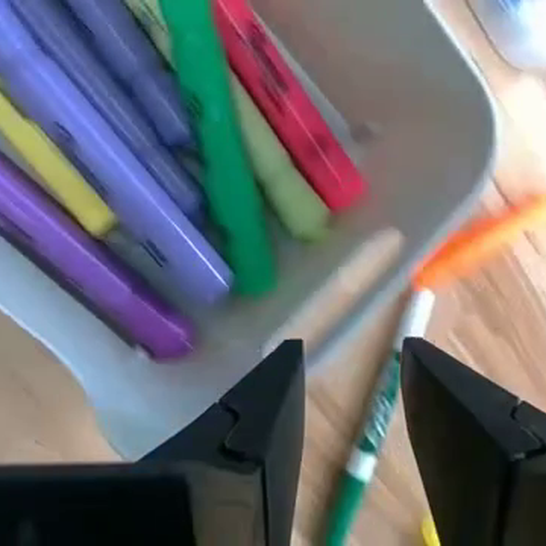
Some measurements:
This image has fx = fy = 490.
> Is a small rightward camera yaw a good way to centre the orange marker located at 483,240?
Yes.
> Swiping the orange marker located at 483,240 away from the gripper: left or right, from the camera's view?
Right.
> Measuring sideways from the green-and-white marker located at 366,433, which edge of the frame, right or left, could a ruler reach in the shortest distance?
Right.
